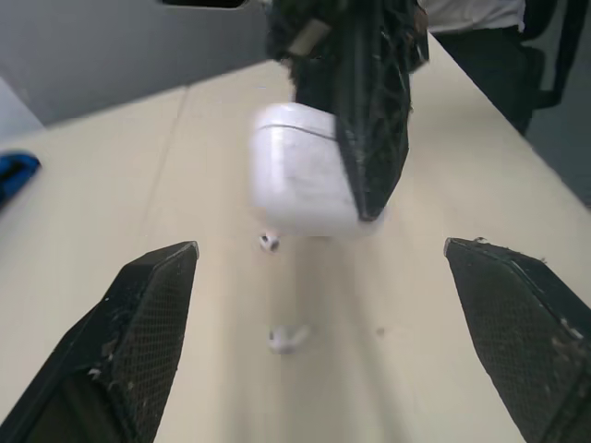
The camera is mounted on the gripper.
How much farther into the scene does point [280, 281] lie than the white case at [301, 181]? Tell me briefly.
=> That's about 18.3 centimetres.
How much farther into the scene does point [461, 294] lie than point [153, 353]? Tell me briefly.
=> That's about 2.4 centimetres.
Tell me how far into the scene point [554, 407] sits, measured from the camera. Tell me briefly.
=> It's 6.1 centimetres away.
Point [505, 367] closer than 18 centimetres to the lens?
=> Yes
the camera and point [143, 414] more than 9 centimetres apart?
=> No
